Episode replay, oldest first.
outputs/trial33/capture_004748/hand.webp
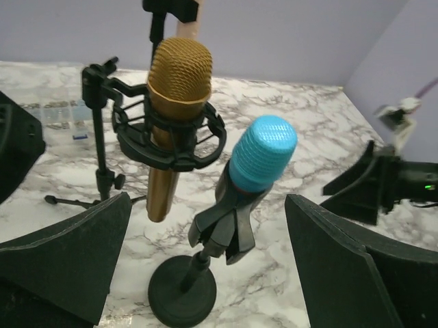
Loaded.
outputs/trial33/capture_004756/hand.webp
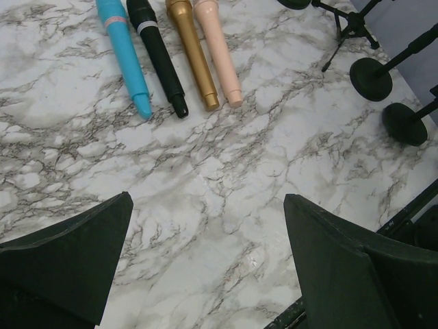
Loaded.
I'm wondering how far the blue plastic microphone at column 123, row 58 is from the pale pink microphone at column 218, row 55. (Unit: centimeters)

16.5

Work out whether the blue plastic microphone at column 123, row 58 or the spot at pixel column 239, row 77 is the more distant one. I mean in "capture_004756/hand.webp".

spot at pixel column 239, row 77

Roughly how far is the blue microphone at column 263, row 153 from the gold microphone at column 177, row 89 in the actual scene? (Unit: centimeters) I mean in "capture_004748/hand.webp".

7.6

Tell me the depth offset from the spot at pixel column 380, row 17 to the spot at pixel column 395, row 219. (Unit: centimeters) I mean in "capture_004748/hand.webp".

-17.7

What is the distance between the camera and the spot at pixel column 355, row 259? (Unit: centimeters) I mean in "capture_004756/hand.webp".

7.1

